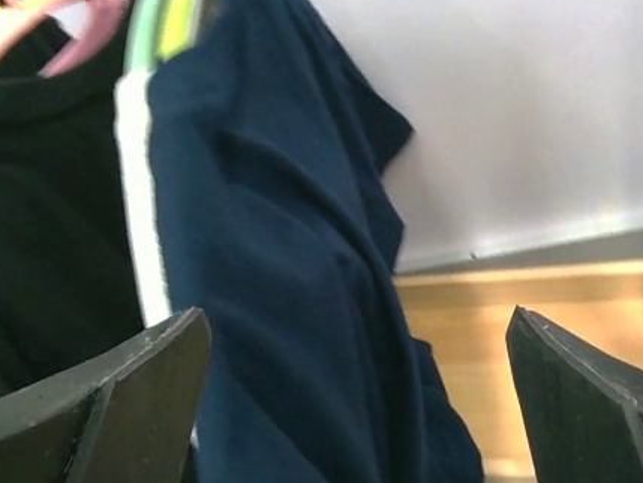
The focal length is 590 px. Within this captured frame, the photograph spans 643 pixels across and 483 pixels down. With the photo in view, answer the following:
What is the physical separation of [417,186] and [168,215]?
0.53 metres

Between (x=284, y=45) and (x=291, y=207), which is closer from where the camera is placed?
(x=291, y=207)

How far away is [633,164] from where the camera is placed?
0.67m

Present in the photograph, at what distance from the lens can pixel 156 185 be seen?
9.19 inches

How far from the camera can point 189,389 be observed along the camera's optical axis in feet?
0.44

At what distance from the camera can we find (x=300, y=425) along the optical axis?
0.24 metres

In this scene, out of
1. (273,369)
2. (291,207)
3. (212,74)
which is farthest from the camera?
(291,207)

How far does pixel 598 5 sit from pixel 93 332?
525mm

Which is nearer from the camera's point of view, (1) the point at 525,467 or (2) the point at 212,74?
(2) the point at 212,74

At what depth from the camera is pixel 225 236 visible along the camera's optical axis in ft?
0.78

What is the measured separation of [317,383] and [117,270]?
15.4 centimetres

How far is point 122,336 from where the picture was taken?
1.074 feet

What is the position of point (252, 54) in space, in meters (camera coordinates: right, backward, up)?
(-0.036, -0.319, 0.100)

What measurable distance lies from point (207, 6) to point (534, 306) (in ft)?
1.67

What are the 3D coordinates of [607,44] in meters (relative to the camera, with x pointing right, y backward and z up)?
(0.288, -0.571, 0.198)

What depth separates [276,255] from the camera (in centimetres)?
25.9

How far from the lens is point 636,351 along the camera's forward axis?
584mm
